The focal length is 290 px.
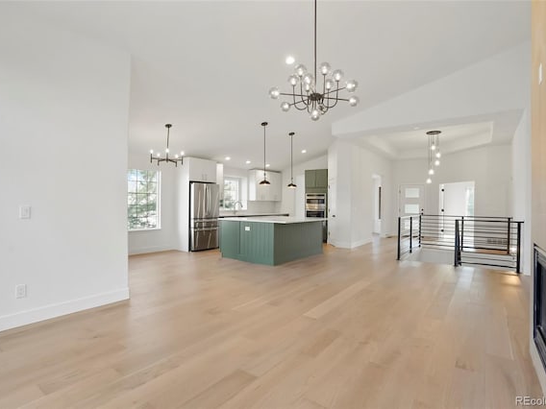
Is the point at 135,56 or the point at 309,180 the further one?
the point at 309,180

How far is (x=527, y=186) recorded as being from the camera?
16.4 ft

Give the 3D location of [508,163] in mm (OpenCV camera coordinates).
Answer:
(6458, -1119, 8090)

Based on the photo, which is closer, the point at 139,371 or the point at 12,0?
the point at 139,371

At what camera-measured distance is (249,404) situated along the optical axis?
1.77m

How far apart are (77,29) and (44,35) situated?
323mm

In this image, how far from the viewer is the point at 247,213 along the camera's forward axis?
32.4 feet

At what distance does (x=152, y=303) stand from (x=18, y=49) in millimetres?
3016

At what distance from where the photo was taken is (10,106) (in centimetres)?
282

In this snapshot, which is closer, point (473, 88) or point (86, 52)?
point (86, 52)

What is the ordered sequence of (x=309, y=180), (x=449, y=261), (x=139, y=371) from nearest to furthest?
(x=139, y=371)
(x=449, y=261)
(x=309, y=180)

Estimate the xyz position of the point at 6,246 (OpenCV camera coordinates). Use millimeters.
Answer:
(-2574, 403, 2800)

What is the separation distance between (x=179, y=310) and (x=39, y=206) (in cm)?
183

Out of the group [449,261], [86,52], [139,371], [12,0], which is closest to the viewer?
[139,371]

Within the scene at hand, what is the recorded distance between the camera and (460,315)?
325cm

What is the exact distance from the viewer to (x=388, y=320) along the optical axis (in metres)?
3.08

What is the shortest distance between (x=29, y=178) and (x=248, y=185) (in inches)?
286

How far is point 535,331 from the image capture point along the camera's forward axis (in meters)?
2.30

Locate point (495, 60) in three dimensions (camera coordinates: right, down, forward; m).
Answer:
(3.66, -2.36, 4.85)

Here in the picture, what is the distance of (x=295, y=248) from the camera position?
21.1ft

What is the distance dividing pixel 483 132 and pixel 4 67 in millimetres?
10096

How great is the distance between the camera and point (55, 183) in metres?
3.11

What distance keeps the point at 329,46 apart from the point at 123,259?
3.95 m
